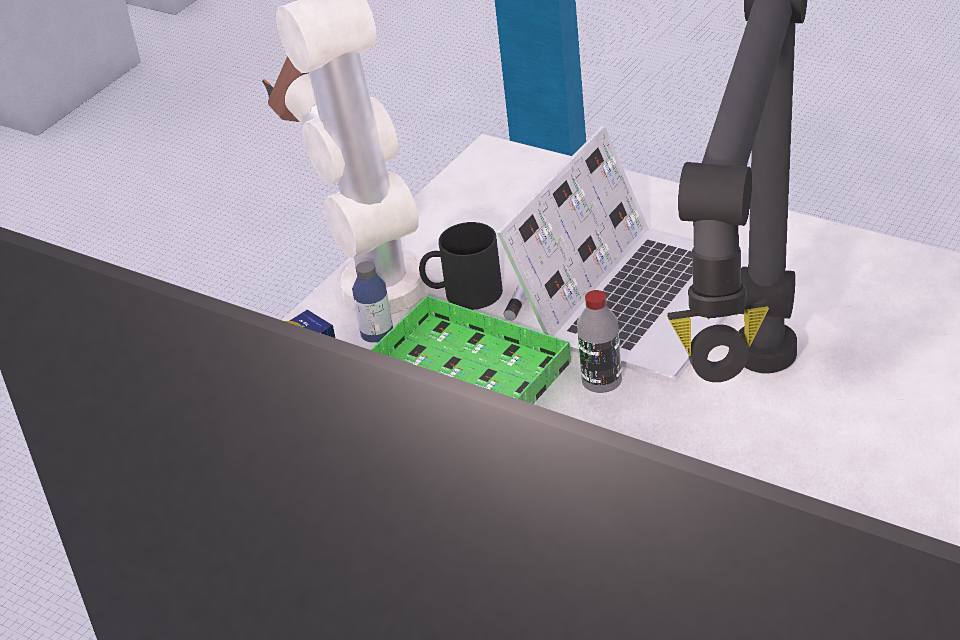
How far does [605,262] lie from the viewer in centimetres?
272.8

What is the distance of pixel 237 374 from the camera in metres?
1.949

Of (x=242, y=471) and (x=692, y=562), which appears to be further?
(x=242, y=471)

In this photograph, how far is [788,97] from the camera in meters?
2.325

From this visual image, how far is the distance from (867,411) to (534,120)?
1.773m

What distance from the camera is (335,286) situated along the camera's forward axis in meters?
2.804

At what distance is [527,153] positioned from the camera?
10.043 feet

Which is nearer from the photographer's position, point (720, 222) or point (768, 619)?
point (768, 619)

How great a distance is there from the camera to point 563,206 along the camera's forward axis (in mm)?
2654

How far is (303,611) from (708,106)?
2.677 metres

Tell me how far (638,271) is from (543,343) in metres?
0.234

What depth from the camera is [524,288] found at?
2.584m

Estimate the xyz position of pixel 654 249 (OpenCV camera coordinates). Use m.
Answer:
(0.283, -0.114, 2.772)

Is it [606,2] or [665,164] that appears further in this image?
[606,2]

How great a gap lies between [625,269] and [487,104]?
201.2cm

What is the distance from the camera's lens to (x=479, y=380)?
8.441ft

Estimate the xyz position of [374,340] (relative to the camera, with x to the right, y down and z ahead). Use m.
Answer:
(-0.165, 0.032, 2.673)
